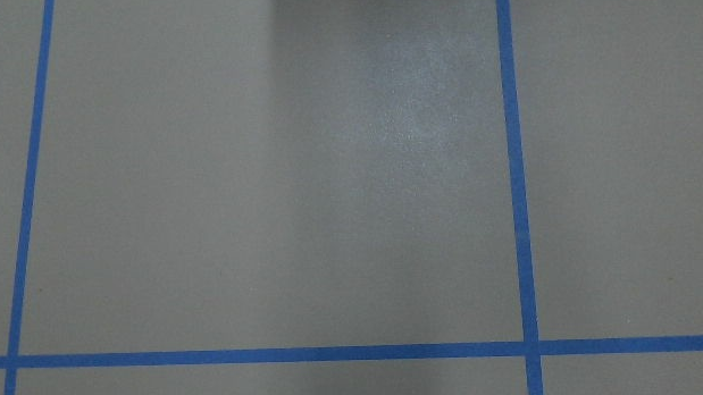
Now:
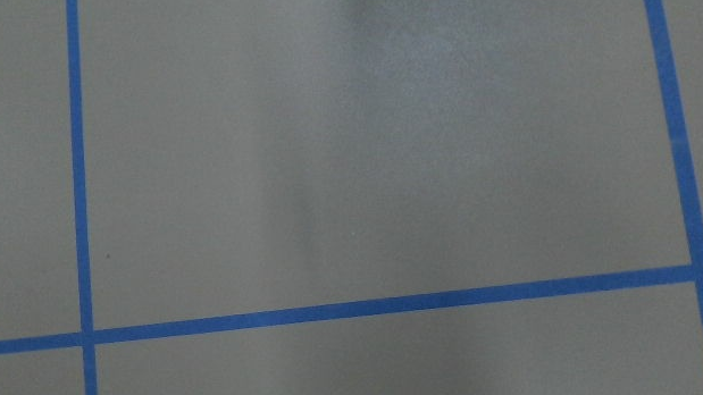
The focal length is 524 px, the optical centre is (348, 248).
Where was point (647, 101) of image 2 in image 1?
[500, 200]
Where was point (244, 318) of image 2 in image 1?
[150, 355]
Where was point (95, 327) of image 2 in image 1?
[21, 352]
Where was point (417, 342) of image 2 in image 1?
[293, 389]
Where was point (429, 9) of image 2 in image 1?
[333, 107]
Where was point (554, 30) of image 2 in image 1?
[431, 134]
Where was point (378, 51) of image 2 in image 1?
[288, 137]
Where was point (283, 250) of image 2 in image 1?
[190, 298]
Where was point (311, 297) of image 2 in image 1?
[209, 342]
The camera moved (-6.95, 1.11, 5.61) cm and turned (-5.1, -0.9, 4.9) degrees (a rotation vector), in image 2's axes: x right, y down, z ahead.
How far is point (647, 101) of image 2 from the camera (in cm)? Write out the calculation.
In image 1: (500, 200)
Lens distortion: small
Without the rotation = (500, 200) rotated by (5.1, 0.9, -4.9) degrees = (504, 139)
Shift in x = 504 - 647 = -143 px
Pixels from centre = 504 - 348 = 156 px
Depth = (focal length · move right - pixels from centre · move ahead) / shift = (524 · (-6.95) - 156 · 5.61) / (-143) = (-3641.8 - 875.16) / (-143) = -4516.96 / (-143) = 31.6 cm
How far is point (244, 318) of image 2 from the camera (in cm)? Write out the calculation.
In image 1: (150, 355)
Lens distortion: small
Without the rotation = (150, 355) rotated by (5.1, 0.9, -4.9) degrees = (170, 322)
Shift in x = 170 - 244 = -74 px
Pixels from centre = 170 - 348 = -178 px
Depth = (focal length · move right - pixels from centre · move ahead) / shift = (524 · (-6.95) - (-178) · 5.61) / (-74) = (-3641.8 - (-998.58)) / (-74) = -2643.22 / (-74) = 35.7 cm
